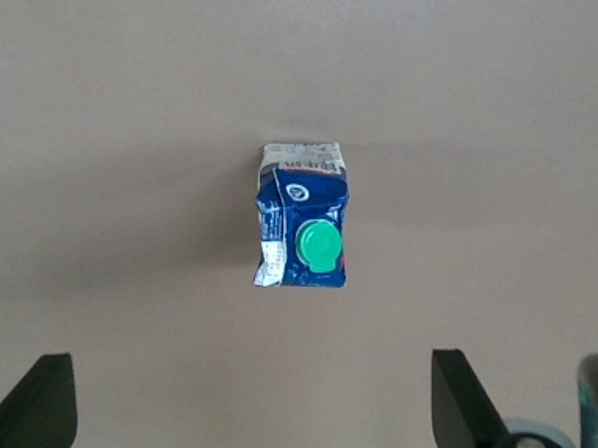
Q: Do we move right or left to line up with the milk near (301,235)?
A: right
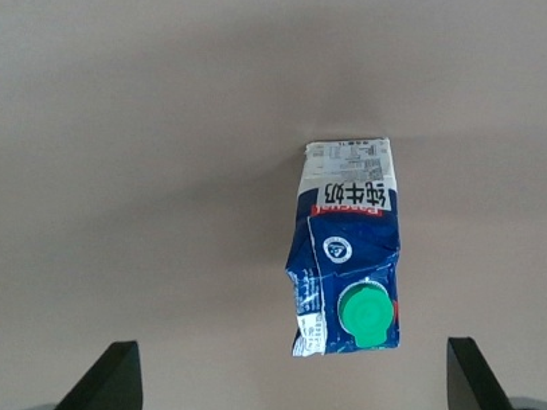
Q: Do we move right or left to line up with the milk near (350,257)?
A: right
